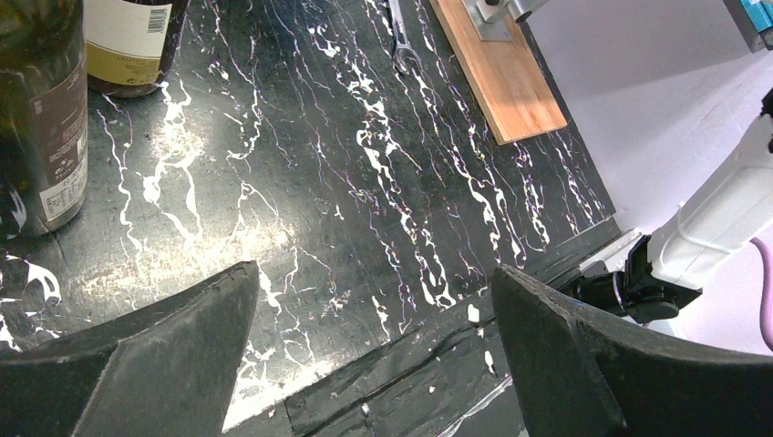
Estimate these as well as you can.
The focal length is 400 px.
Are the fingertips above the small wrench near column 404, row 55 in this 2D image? no
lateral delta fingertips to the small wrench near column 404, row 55 3.4 cm to the right
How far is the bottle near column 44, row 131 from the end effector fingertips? 14.0 cm
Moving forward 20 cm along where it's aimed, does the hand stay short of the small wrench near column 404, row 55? yes
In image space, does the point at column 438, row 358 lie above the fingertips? no
